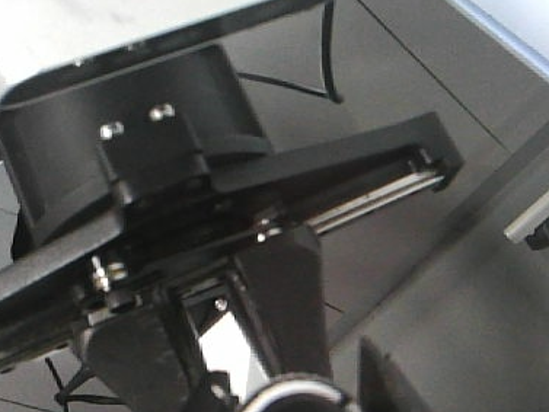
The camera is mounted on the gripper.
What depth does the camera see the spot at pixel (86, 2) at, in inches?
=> 5.0in
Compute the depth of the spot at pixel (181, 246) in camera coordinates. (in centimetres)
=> 17.5cm
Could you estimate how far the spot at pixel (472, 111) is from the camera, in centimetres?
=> 113.5cm
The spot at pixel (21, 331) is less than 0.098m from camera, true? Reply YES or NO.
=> NO
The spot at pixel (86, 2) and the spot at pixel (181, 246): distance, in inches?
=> 2.6in
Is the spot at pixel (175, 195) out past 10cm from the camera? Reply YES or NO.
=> YES
